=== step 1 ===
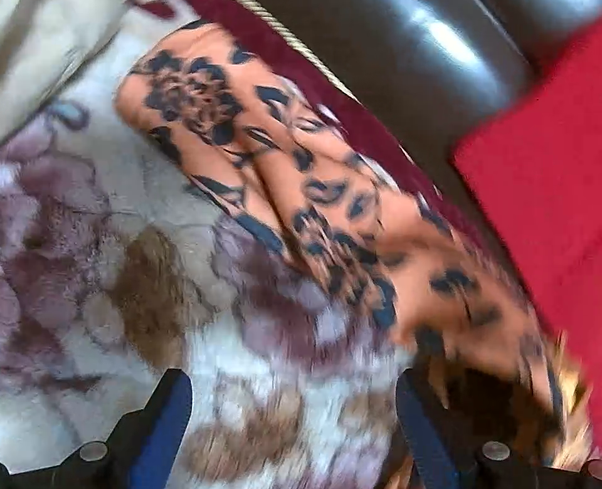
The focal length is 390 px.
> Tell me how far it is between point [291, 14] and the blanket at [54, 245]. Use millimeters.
Estimated: 272 mm.
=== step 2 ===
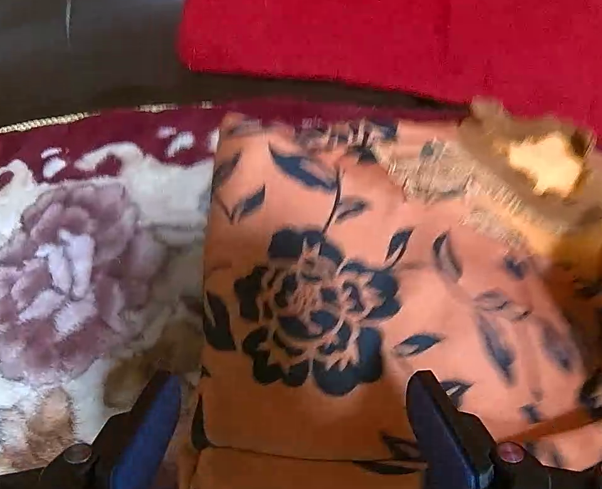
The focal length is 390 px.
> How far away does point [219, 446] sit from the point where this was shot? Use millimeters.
It's roughly 117 mm from the lens.
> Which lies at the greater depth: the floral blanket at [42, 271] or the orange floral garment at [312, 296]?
The floral blanket, it's more distant.
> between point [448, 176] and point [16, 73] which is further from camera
I think point [16, 73].
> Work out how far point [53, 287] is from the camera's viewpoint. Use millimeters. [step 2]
The depth is 189 mm.
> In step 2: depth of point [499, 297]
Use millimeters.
Point [499, 297] sits about 176 mm away.
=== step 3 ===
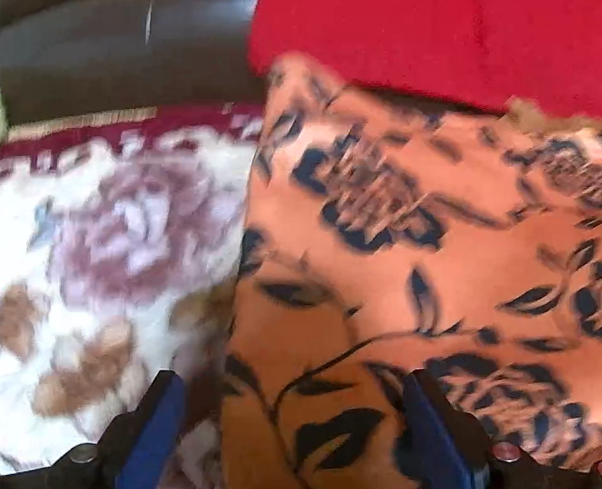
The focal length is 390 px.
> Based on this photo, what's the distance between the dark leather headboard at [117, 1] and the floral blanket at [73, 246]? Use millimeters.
Straight line: 291 mm.
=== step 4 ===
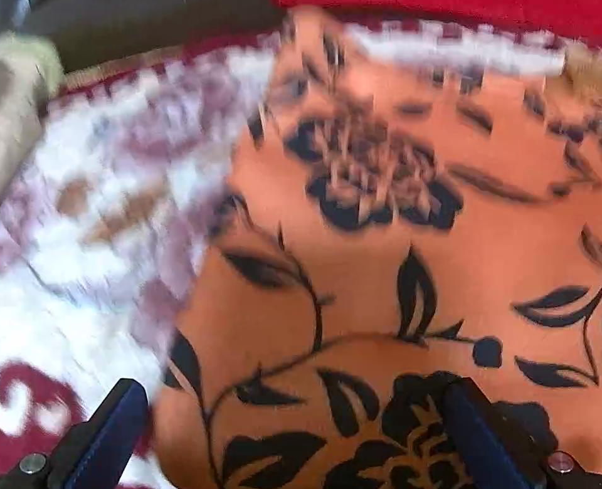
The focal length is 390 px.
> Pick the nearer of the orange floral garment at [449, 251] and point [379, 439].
Should be point [379, 439].
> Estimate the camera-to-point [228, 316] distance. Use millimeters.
119 mm from the camera.
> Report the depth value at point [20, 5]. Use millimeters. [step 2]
Depth: 239 mm.
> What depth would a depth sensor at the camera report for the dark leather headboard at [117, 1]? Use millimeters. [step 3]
Roughly 323 mm from the viewpoint.
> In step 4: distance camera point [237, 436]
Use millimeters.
Close to 98 mm.
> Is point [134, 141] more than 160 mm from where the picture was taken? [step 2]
yes
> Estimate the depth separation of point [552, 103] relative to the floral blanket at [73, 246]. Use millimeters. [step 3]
Approximately 114 mm.
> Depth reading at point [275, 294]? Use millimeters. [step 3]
About 146 mm.
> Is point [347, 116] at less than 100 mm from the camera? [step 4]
no
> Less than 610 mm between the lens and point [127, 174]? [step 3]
yes
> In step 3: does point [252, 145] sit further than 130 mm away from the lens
yes
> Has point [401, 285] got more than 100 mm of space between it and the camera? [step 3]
yes
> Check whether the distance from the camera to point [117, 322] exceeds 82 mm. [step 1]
yes
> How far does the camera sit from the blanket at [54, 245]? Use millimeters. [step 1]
It's 152 mm away.
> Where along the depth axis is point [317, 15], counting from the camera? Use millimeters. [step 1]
It's about 296 mm away.
